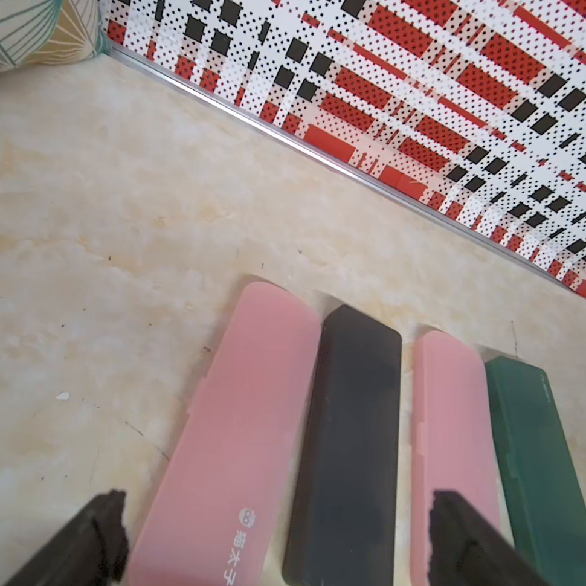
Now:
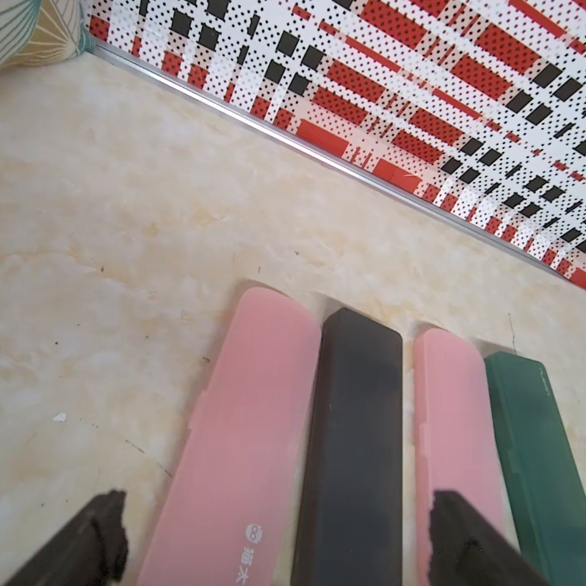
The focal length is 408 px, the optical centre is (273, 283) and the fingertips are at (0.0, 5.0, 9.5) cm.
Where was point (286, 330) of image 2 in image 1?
[287, 325]
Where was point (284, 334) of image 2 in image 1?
[284, 328]
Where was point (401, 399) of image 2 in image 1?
[399, 398]
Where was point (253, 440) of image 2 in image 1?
[250, 429]
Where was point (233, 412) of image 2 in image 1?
[231, 400]
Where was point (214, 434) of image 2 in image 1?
[212, 420]
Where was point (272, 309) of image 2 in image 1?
[274, 304]
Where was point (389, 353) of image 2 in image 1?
[389, 352]
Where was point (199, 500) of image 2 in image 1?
[194, 483]
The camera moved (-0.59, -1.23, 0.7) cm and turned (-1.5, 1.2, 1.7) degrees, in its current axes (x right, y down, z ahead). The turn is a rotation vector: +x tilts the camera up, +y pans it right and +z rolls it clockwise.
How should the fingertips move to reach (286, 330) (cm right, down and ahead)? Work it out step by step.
Match in image 1: (287, 325)
Lens distortion: small
Without the rotation = (287, 325) rotated by (1.5, -1.2, -1.7) degrees = (280, 314)
Disparity in y = 314 - 330 = -16 px
Pixels from centre = 314 - 283 = 31 px
Depth = (focal length * move down - pixels from centre * move ahead) / disparity = (408 * (-1.23) - 31 * 0.7) / (-16) = (-501.84 - 21.7) / (-16) = -523.54 / (-16) = 32.7 cm
Right of the camera ≈ 1.0 cm
Down from the camera ≈ 3.6 cm
From the fingertips = (right, down, depth) - fingertips = (1.0, 3.6, 32.7) - (0.0, 5.0, 9.5) = (1.0, -1.4, 23.2) cm
Between the fingers? no
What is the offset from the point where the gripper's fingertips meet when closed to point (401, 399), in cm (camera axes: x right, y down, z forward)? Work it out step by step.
Match in image 1: (399, 398)
Lens distortion: small, but non-square pixels can throw off triangulation
Estimated depth ≈ 32.9 cm
Right of the camera ≈ 10.3 cm
Down from the camera ≈ 8.7 cm
From the fingertips = (right, down, depth) - fingertips = (10.3, 8.7, 32.9) - (0.0, 5.0, 9.5) = (10.3, 3.7, 23.4) cm
Between the fingers? no
